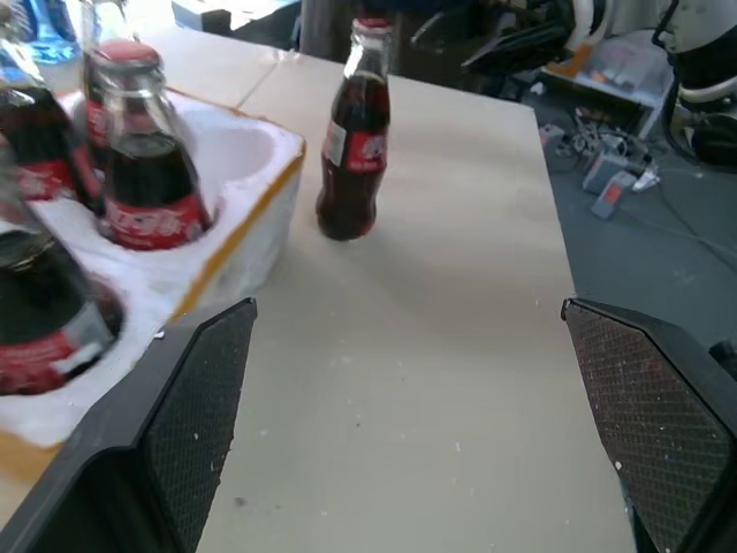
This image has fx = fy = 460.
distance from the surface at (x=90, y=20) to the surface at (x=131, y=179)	0.131 m.
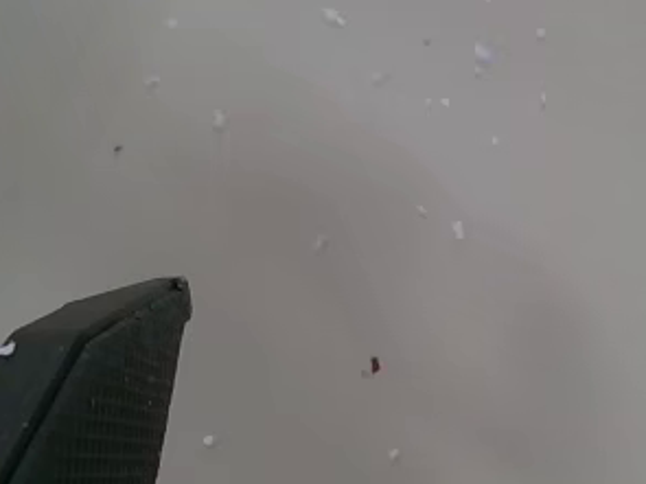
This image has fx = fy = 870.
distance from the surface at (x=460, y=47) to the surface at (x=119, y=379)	0.149 m.
